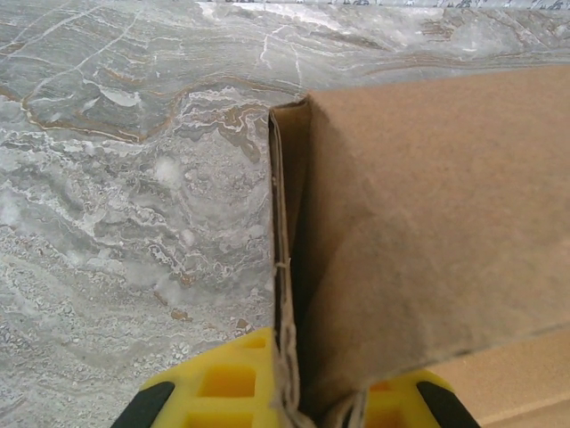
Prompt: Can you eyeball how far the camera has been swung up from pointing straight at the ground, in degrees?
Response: 25

